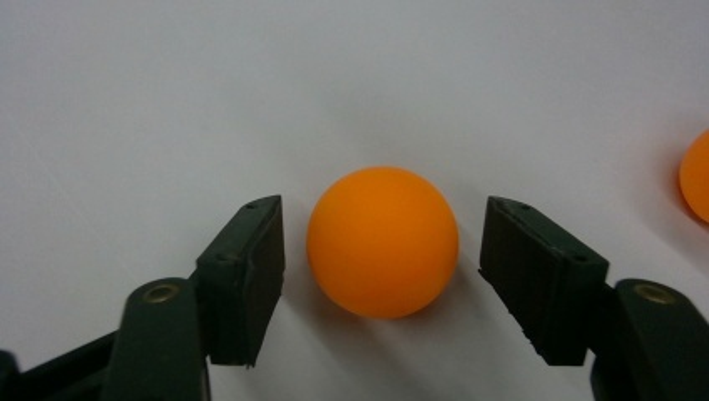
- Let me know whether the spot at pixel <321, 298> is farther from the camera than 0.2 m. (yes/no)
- no
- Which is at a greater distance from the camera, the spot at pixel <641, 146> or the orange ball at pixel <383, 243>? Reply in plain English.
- Of the spot at pixel <641, 146> and the orange ball at pixel <383, 243>, the one farther from the camera is the spot at pixel <641, 146>.
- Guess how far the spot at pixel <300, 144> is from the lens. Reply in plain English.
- The spot at pixel <300, 144> appears at a camera distance of 0.128 m.
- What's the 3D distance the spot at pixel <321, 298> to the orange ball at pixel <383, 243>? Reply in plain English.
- The estimated distance from the orange ball at pixel <383, 243> to the spot at pixel <321, 298> is 0.039 m.
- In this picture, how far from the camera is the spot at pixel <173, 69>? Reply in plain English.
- Relative to the camera, the spot at pixel <173, 69> sits at a depth of 0.136 m.
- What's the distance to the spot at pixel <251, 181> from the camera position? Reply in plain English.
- The distance from the camera to the spot at pixel <251, 181> is 0.123 m.
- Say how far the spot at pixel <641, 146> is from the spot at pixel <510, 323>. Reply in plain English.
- Measured point to point, the spot at pixel <641, 146> and the spot at pixel <510, 323> are 0.088 m apart.
